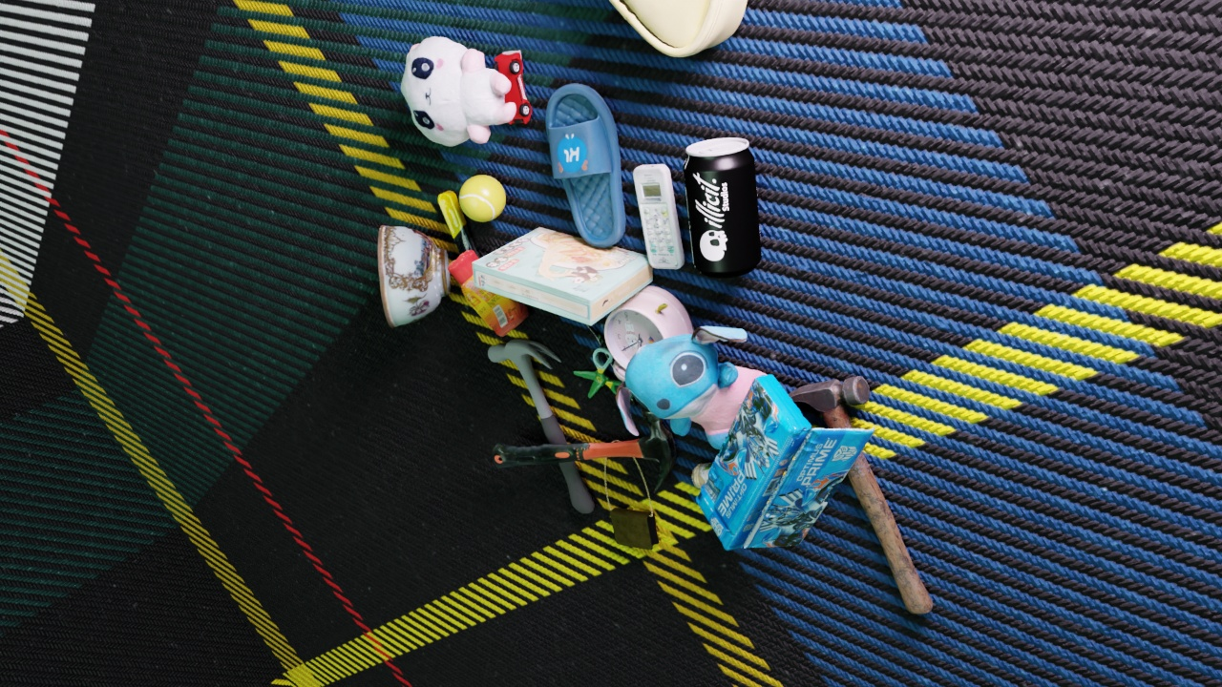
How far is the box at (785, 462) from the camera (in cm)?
109.9
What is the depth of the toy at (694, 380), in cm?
109.0
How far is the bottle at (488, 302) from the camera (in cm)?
131.0
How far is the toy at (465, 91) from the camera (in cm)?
114.2
